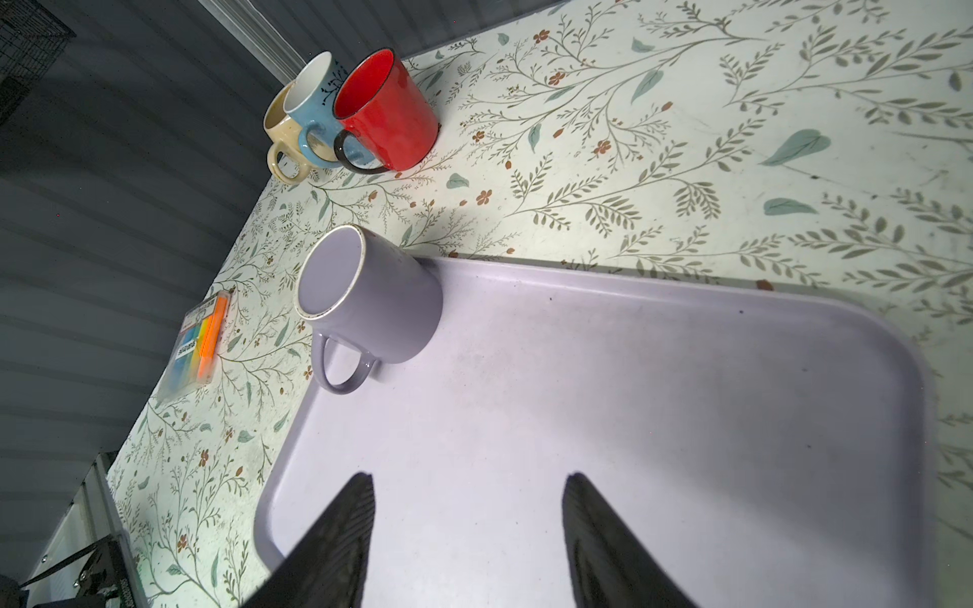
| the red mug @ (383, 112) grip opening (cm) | 10.6 |
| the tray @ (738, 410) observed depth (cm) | 16.9 |
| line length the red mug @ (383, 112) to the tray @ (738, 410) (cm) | 36.0 |
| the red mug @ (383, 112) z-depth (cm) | 34.3 |
